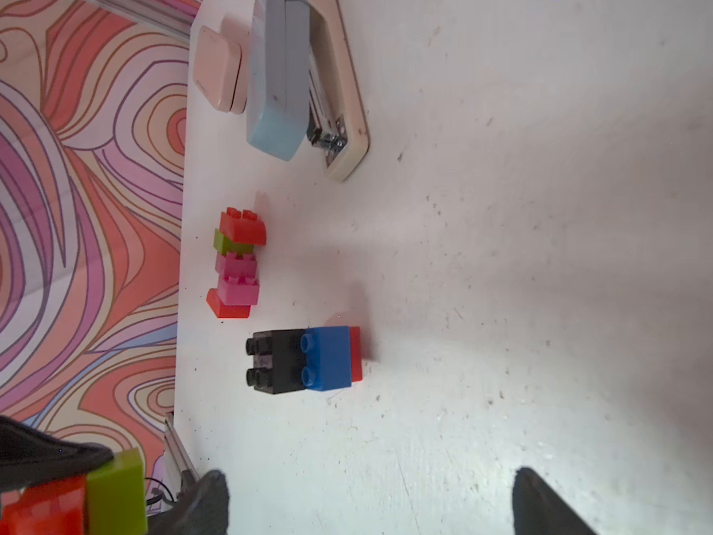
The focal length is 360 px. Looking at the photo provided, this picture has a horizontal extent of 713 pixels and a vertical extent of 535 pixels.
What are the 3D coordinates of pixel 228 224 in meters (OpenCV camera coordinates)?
(-0.125, -0.039, 0.363)

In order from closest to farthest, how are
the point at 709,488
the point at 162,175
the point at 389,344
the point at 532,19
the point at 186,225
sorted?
the point at 709,488 → the point at 532,19 → the point at 389,344 → the point at 186,225 → the point at 162,175

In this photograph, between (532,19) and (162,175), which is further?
(162,175)

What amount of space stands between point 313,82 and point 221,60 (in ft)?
0.768

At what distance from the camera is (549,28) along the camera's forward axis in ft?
0.460

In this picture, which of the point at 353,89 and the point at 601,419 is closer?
the point at 601,419

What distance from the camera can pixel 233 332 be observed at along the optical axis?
0.432 m

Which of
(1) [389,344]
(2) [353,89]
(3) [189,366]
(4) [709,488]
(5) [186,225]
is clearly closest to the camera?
(4) [709,488]

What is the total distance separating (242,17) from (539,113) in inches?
17.95

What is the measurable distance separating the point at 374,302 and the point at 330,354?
42 millimetres

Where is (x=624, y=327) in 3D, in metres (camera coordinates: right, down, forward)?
(0.088, 0.018, 0.112)

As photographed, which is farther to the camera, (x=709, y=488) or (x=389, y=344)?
(x=389, y=344)

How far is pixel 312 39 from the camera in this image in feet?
0.864

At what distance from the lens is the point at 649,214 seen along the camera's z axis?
109 millimetres

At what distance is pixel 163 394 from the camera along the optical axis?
745 mm

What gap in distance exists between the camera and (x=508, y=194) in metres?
0.150

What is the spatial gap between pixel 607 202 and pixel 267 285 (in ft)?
0.986

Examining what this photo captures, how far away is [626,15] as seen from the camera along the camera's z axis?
11.9cm

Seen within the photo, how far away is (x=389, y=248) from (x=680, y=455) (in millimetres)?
148

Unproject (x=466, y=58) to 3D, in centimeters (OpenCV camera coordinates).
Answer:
(5.3, -9.2, 17.3)

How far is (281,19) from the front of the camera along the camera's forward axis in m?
0.234

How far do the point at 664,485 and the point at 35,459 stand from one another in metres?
0.230

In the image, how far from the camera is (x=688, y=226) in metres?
0.101
